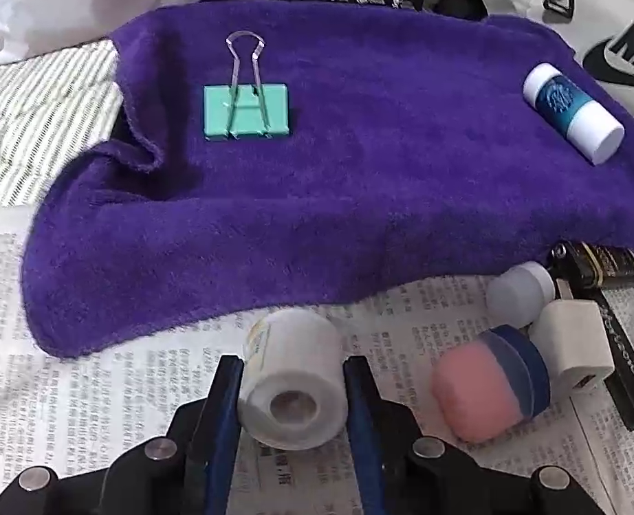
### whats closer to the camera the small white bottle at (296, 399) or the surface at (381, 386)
The small white bottle at (296, 399).

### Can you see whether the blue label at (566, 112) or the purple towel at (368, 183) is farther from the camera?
The blue label.

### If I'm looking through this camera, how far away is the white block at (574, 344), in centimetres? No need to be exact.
About 13 centimetres.

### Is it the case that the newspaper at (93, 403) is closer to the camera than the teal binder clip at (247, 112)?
Yes.

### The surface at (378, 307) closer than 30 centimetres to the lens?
Yes.

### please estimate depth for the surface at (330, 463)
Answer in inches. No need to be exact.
About 5 inches.

